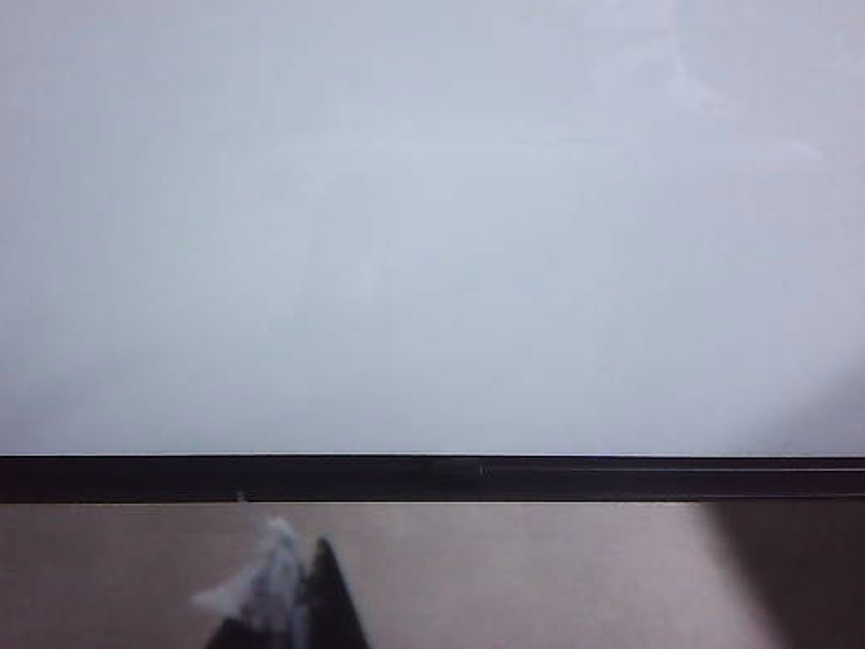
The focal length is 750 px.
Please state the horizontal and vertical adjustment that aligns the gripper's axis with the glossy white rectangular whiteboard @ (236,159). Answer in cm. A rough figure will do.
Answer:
It's 7 centimeters to the left and 6 centimeters down in the gripper's frame.
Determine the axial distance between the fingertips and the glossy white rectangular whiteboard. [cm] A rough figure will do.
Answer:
31 centimeters more.
